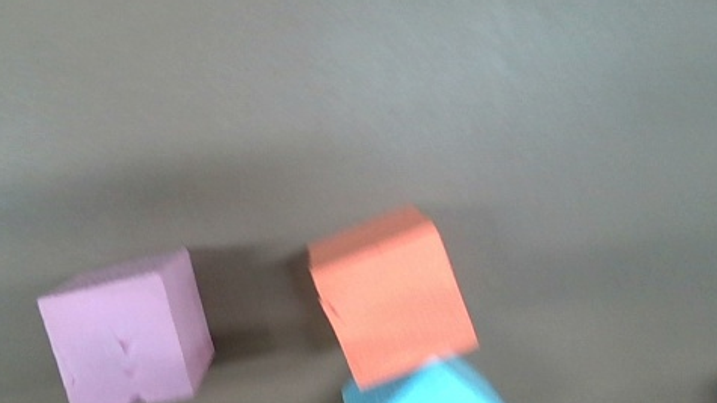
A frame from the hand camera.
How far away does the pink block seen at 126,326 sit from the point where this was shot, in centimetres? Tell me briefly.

About 26.9 centimeters from the camera.

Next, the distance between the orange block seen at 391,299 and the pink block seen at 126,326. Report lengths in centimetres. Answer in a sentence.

They're about 12.2 centimeters apart.

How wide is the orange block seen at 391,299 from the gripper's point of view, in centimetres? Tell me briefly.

Approximately 5.9 centimeters.

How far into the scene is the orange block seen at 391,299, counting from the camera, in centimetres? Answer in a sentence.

It's about 26.3 centimeters away.

